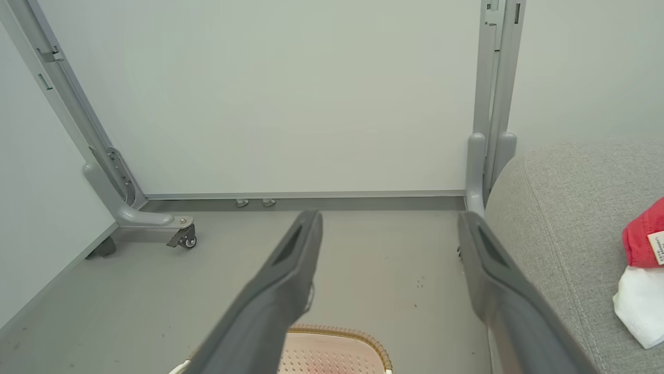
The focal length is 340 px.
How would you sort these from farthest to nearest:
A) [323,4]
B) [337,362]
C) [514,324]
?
[323,4]
[337,362]
[514,324]

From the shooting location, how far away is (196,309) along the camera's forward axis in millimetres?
788

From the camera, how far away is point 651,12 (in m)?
0.548

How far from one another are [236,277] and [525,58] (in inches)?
31.64

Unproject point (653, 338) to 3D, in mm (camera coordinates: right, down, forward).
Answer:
(233, 110, 213)

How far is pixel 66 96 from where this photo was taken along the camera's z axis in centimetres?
88.9

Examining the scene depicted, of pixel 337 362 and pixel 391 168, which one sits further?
pixel 391 168

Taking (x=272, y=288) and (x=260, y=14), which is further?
(x=260, y=14)

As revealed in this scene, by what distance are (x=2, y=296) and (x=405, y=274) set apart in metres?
0.820

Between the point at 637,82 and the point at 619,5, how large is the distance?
0.166 meters

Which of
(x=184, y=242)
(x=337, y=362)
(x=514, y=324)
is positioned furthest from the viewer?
(x=184, y=242)

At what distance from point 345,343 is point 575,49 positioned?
27.25 inches

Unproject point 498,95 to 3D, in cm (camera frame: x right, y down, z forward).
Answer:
(35.9, -20.0, 70.4)

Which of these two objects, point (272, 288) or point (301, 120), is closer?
point (272, 288)

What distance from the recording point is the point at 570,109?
26.75 inches

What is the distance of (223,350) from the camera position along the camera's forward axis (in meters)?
0.068

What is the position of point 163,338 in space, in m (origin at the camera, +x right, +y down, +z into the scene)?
(-0.345, 0.314, 0.741)

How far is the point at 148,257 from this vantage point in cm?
97.6

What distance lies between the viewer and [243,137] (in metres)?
0.904

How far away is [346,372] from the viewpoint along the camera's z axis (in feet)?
1.738

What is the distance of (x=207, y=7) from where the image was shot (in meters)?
0.744

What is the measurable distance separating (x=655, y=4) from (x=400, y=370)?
31.93 inches

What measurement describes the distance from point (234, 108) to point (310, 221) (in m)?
0.820
